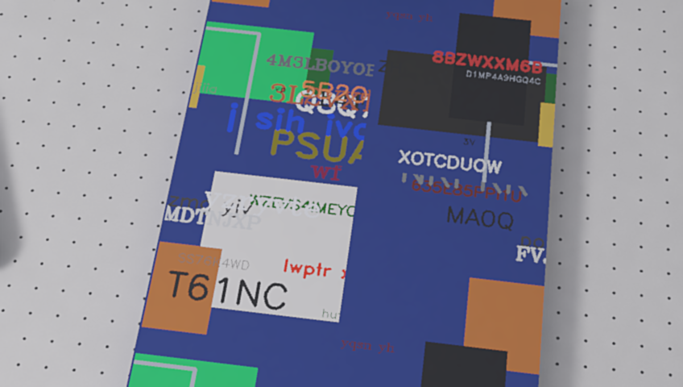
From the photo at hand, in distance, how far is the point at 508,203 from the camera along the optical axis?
48.5 centimetres

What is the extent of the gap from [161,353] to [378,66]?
0.138m

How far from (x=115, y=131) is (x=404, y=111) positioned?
10.9cm

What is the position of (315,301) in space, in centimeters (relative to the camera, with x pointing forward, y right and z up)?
(46.6, -0.9, -3.7)

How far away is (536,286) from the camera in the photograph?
0.469 metres

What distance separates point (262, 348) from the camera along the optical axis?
1.500 ft

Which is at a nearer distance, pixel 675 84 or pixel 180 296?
pixel 180 296

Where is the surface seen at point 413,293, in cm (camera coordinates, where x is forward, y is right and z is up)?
(46.8, 2.5, -3.4)

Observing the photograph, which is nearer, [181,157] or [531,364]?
[531,364]

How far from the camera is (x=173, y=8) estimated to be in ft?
1.767

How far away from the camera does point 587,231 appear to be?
491 mm

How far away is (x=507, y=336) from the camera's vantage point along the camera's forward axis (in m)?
0.460

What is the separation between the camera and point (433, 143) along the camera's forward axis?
497 millimetres

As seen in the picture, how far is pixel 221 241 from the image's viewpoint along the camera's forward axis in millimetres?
477

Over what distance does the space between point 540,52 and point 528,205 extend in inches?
2.65

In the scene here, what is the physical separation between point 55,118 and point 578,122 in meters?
0.197

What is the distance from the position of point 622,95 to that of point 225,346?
0.597 feet

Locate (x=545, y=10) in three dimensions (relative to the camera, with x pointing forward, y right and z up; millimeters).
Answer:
(527, 79, 71)

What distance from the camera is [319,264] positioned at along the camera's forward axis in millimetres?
473

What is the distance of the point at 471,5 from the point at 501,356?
0.146m
